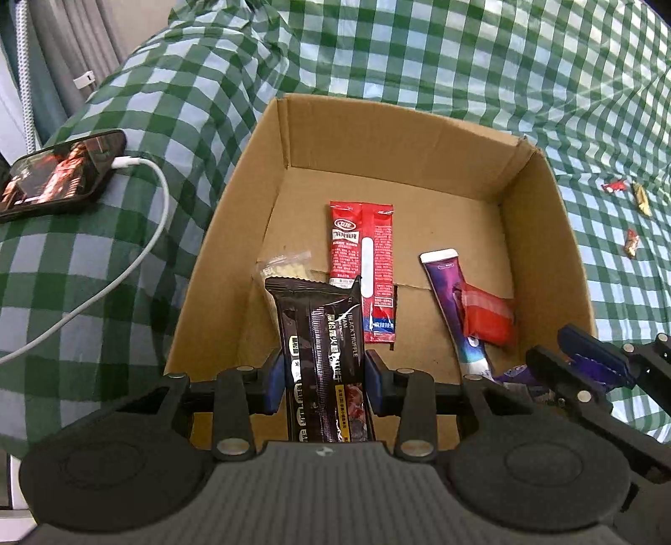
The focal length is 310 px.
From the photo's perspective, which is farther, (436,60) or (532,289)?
(436,60)

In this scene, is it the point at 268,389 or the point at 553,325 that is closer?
the point at 268,389

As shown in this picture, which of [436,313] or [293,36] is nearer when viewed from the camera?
[436,313]

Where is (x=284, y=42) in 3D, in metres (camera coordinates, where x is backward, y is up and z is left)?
(-0.386, 0.378, 0.067)

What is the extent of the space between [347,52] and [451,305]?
0.444 meters

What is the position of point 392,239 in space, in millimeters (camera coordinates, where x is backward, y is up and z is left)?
(-305, 41, -65)

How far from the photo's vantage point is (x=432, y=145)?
28.2 centimetres

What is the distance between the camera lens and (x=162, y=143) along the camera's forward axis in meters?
0.230

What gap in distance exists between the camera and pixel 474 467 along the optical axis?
0.158 ft

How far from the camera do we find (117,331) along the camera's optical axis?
180mm

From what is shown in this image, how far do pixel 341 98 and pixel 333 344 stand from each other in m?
0.232

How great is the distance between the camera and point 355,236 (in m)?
0.288

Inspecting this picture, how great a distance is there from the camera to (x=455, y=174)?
30.7cm

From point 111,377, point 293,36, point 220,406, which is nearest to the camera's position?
point 220,406

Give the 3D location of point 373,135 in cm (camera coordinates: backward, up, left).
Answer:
(-28.6, 14.5, -4.7)

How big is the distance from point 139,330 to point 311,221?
0.191 metres

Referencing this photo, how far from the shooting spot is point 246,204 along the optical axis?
0.240 metres

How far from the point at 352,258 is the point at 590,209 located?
433mm

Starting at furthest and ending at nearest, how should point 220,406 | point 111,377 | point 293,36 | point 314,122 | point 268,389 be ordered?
point 293,36 → point 314,122 → point 111,377 → point 268,389 → point 220,406

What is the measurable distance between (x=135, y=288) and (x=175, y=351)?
0.259ft

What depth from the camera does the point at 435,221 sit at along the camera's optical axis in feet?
1.039

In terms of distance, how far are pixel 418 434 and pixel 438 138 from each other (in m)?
0.288

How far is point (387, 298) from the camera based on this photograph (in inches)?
10.61
